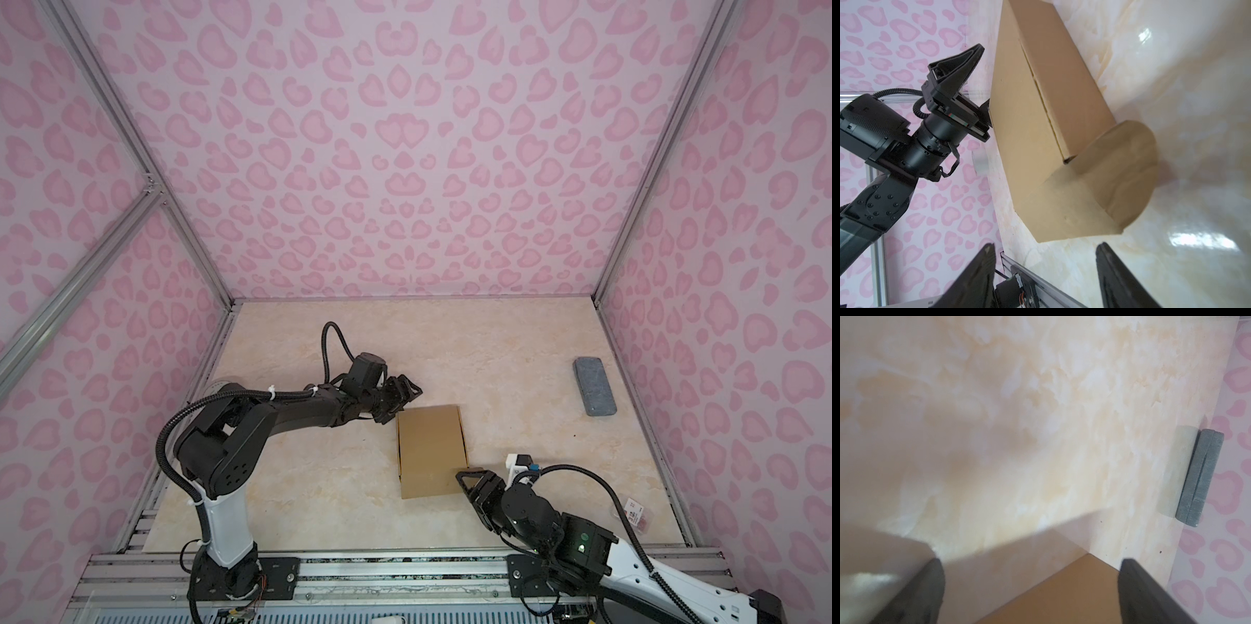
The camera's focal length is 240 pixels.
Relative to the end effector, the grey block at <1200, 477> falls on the right.
